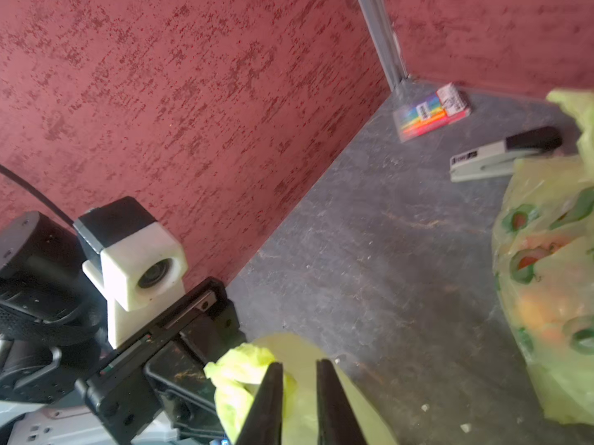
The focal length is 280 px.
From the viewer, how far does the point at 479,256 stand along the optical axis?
0.43 metres

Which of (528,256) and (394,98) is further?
(394,98)

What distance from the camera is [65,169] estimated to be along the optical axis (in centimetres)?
48.1

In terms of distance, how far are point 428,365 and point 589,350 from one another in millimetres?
195

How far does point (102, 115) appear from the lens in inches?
18.67

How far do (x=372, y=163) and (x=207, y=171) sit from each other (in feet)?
1.22

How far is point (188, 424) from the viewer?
17.5 cm

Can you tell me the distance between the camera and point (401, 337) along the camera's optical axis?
44.0 cm

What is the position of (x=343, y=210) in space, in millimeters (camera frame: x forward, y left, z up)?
(625, -105, 26)

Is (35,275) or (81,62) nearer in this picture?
(35,275)

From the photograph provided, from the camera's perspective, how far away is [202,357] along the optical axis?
0.17 meters

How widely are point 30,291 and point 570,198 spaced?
47.3 centimetres

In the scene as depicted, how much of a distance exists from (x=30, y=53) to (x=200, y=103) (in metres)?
0.24

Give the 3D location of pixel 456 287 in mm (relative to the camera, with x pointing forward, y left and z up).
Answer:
(429, -246, -94)

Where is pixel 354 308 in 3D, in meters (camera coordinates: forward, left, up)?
(0.504, -0.105, -0.145)

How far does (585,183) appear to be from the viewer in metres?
0.28

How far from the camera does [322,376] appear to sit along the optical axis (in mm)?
85

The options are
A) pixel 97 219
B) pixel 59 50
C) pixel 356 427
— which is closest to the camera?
pixel 356 427

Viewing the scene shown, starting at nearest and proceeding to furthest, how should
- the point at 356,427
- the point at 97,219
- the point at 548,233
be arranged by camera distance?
the point at 356,427 → the point at 97,219 → the point at 548,233

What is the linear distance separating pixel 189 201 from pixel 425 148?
0.52 meters

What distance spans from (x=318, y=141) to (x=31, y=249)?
0.63m

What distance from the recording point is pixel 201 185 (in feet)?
2.02

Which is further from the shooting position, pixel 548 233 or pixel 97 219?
pixel 548 233
